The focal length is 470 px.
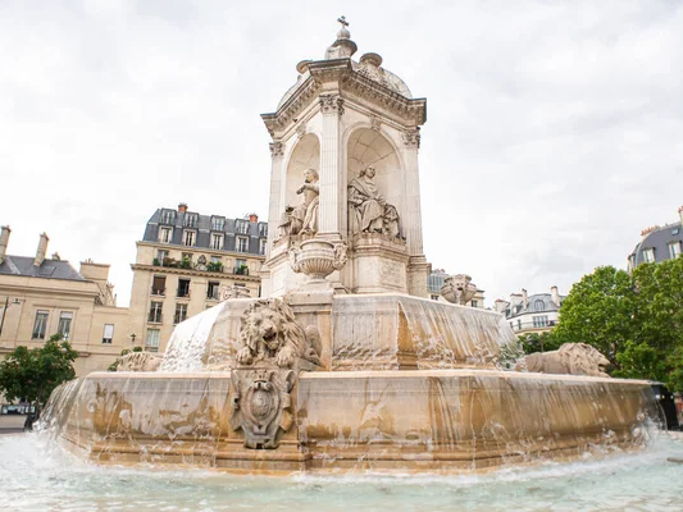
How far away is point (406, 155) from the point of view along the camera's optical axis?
53.2 feet

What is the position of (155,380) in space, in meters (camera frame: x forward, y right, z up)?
(7.00, -2.79, -1.88)

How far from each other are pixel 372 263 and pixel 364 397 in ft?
23.1

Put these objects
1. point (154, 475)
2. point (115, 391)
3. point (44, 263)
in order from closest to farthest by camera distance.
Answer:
point (154, 475), point (115, 391), point (44, 263)

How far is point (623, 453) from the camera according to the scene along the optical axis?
27.1 feet

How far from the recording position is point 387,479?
5.72m

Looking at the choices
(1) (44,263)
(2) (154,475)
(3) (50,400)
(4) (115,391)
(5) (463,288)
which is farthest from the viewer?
(1) (44,263)

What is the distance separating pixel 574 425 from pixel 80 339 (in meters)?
46.6

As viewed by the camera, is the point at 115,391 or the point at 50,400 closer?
the point at 115,391

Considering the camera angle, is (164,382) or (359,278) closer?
(164,382)

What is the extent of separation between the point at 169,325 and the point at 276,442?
46445 millimetres

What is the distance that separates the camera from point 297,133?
52.6 ft

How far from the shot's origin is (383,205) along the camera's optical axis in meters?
14.6

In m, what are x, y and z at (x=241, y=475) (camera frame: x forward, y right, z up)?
(5.93, -1.27, -2.79)

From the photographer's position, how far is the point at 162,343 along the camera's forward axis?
47763 millimetres

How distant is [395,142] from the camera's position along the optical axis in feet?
52.8

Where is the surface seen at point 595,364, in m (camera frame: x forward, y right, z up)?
(11.23, 6.06, -2.58)

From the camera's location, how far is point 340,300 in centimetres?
953

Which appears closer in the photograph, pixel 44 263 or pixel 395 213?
pixel 395 213

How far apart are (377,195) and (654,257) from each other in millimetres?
46017

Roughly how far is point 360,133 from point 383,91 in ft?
5.28

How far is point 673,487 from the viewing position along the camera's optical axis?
5571 millimetres

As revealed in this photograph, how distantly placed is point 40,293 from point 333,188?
137 feet
